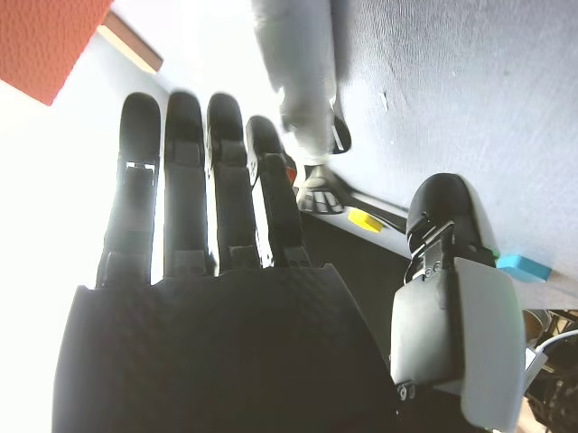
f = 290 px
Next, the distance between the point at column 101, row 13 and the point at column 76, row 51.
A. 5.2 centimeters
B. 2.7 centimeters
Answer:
B. 2.7 centimeters
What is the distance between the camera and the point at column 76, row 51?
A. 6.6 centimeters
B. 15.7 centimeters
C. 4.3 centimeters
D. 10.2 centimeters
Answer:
B. 15.7 centimeters
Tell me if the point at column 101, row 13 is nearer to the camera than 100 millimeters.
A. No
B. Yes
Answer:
A. No
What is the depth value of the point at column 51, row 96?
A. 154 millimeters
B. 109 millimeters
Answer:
A. 154 millimeters
